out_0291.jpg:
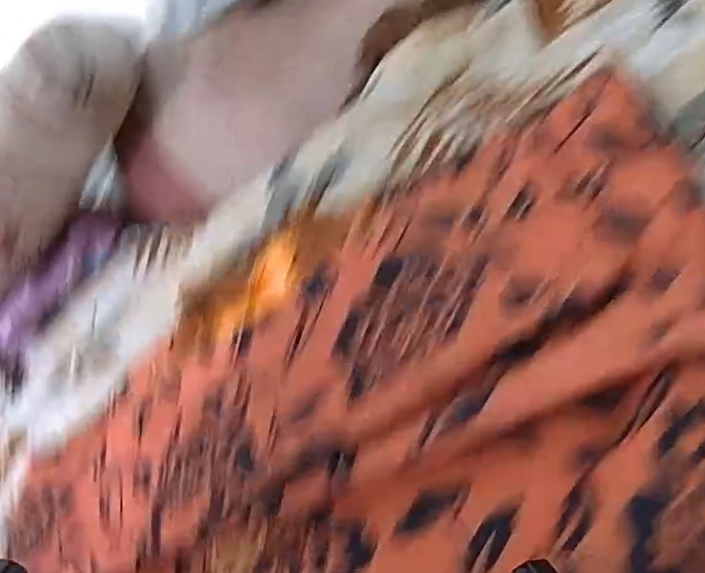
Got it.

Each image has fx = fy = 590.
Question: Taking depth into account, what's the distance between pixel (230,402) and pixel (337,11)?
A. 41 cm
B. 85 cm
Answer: A

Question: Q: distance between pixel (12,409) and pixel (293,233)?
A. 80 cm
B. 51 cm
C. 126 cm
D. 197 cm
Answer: B

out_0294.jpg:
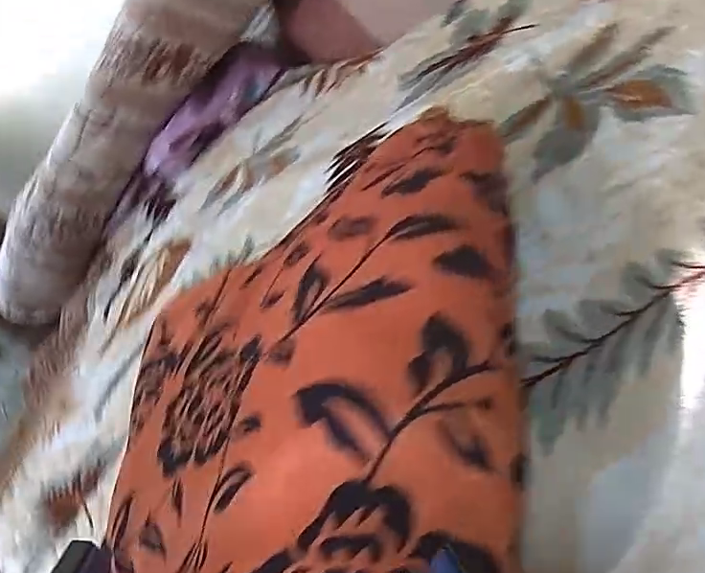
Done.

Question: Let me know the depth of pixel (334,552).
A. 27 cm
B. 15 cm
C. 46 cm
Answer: B

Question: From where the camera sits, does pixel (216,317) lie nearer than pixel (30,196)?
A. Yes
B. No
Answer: A

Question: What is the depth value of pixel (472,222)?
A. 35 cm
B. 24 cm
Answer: B

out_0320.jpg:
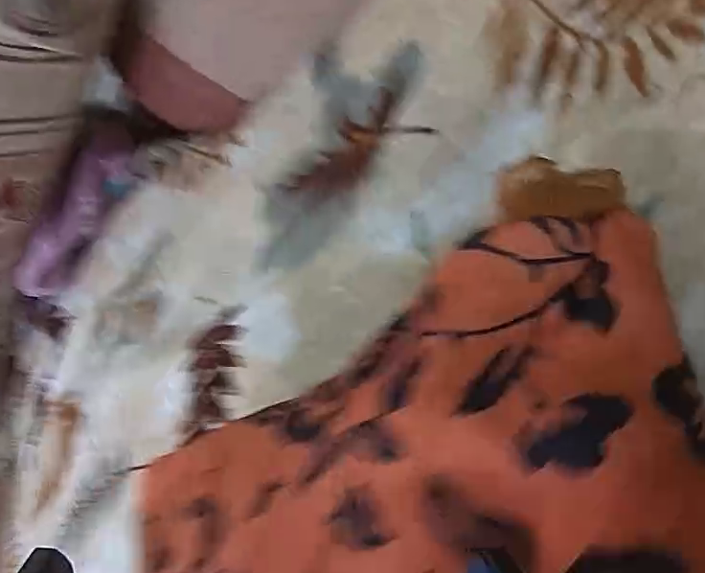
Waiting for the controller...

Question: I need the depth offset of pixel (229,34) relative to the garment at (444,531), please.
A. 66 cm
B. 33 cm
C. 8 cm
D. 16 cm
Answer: B

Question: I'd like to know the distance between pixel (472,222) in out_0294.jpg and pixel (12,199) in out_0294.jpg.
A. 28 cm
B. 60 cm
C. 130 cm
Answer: C

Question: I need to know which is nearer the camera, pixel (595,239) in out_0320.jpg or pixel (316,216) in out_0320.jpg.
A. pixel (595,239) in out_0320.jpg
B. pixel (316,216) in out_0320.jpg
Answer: A

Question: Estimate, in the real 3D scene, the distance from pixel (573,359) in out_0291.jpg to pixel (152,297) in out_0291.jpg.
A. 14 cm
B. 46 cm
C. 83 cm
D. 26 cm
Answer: B

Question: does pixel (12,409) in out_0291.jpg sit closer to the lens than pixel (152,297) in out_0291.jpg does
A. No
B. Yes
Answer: A

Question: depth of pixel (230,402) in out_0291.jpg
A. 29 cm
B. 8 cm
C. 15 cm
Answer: A

